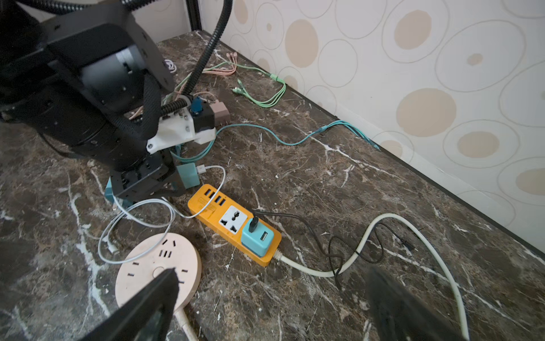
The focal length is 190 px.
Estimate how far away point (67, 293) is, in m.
0.25
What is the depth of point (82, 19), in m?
0.13
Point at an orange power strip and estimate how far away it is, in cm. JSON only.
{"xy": [222, 207], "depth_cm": 31.2}
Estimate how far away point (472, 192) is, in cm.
43.0
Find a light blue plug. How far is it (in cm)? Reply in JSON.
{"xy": [256, 239], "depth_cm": 24.6}
